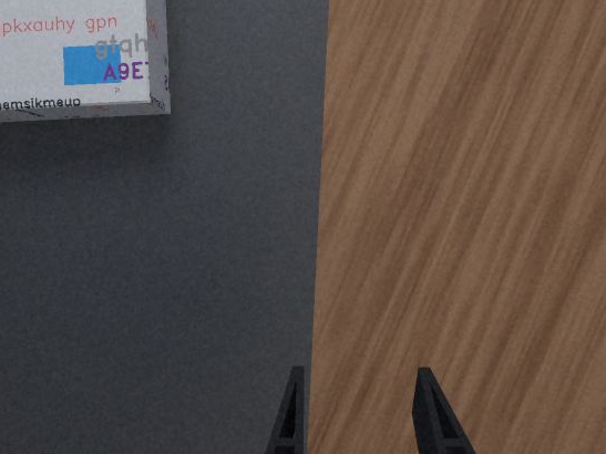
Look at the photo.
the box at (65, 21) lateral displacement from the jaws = left by 9.9 cm
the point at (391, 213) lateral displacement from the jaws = right by 2.2 cm
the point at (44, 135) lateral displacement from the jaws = left by 12.0 cm
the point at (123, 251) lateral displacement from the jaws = left by 8.8 cm
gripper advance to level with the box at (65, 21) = 12.4 cm
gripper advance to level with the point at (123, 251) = 10.7 cm
